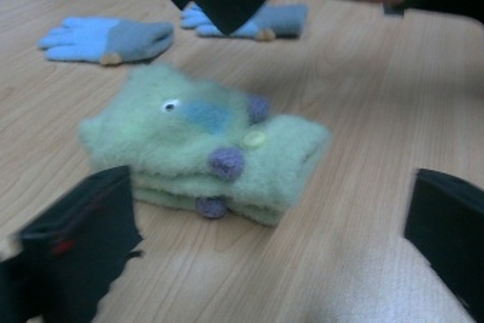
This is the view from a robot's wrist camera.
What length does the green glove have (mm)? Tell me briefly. around 108 mm
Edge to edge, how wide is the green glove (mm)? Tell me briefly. About 67 mm.
